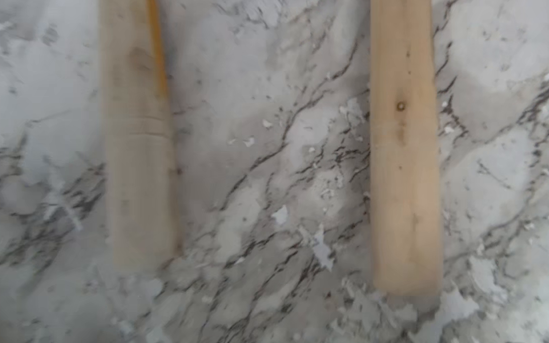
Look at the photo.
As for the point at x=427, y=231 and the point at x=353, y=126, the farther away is the point at x=353, y=126.
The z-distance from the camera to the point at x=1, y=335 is 17.5 centimeters.
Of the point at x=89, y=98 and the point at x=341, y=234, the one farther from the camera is the point at x=89, y=98.
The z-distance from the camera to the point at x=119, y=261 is 13.2 centimeters.
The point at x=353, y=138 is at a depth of 13.3 centimeters.
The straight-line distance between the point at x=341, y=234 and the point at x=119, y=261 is 8.2 centimeters.
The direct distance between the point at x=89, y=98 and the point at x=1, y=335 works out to 10.7 centimeters.
